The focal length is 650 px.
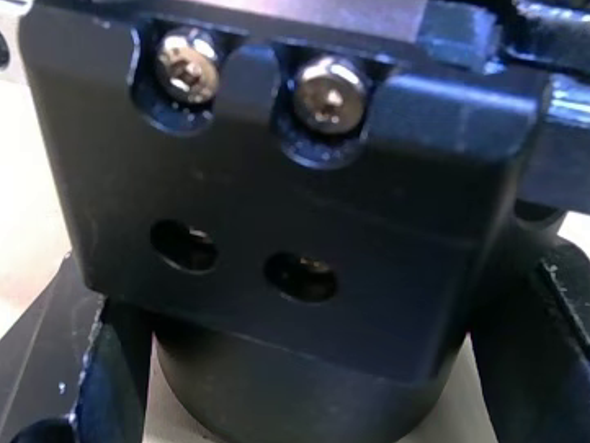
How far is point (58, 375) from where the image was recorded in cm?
6.0

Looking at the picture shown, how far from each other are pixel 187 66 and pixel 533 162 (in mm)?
29

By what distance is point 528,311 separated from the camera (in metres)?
0.072

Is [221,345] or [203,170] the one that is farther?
[221,345]

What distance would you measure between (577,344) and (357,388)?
2.3 cm

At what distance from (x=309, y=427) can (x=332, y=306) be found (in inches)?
1.16

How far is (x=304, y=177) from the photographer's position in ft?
0.159

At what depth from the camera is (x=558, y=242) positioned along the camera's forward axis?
2.97 inches

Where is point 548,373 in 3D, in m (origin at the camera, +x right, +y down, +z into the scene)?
(0.026, 0.016, 0.068)

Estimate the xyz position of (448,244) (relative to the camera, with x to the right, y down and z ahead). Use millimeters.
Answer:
(12, 2, 49)

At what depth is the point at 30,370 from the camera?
6.1cm

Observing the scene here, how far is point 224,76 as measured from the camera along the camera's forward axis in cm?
4.7

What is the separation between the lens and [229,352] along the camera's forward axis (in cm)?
7.0

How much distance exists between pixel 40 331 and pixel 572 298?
55mm

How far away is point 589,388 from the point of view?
6.2 centimetres

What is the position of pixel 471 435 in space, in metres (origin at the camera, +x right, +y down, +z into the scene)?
(0.026, 0.031, 0.096)

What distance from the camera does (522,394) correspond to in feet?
0.240

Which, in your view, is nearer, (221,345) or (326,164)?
(326,164)
